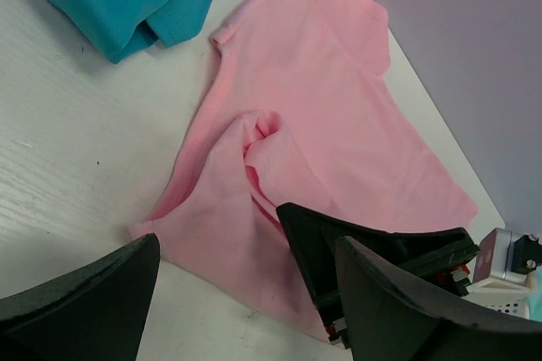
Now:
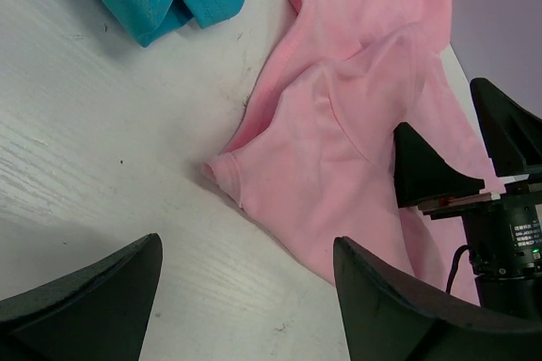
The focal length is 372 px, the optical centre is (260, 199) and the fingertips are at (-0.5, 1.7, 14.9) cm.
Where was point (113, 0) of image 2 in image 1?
[86, 26]
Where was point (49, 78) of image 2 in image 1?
[33, 92]
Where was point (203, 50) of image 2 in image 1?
[169, 66]
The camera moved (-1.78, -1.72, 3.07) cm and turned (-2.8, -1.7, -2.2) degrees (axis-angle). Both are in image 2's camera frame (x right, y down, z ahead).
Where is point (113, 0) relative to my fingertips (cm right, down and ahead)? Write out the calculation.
Same point in image 1: (86, 26)
Lens distortion: small
Without the rotation = (86, 26) rotated by (2.8, 1.7, 2.2) degrees = (102, -1)
Parallax in x = 102 − 113 = -11 px
Pixels from centre = 102 − 260 = -158 px
Depth = (focal length × move right − pixels from centre × move ahead) / parallax = (372 × (-1.78) − (-158) × 3.07) / (-11) = (-662.16 − (-485.06)) / (-11) = -177.1 / (-11) = 16.1 cm
Right of the camera ≈ -6.5 cm
Down from the camera ≈ -8.8 cm
From the fingertips = (right, down, depth) − fingertips = (-6.5, -8.8, 16.1) − (-0.5, 1.7, 14.9) = (-6.0, -10.5, 1.2) cm
Would closing now pinch that exact spot? no
